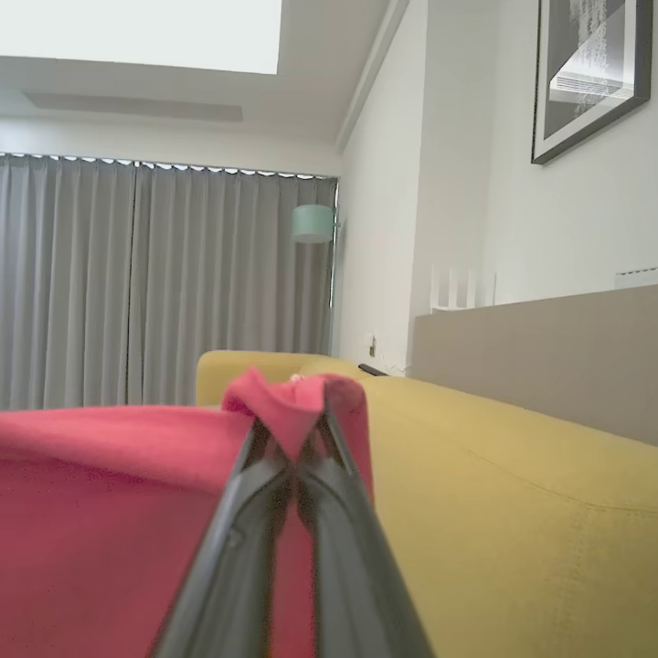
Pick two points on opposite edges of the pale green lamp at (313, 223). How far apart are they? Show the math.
Real size: about 28.7 cm
Opposite edges: (290, 223), (334, 224)
Apparent size = sqrt((334 - 290)^2 + (224 - 223)^2) = 44 px
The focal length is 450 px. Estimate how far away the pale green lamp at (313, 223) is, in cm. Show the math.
Depth = focal length * real size / apparent size = 450 * 28.7 / 44 = 293.5 cm
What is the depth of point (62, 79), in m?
2.836
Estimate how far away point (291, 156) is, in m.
3.410
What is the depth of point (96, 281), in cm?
338.9
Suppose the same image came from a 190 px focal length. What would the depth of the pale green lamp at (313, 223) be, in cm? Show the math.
Depth = focal length * real size / apparent size = 190 * 28.7 / 44 = 123.9 cm
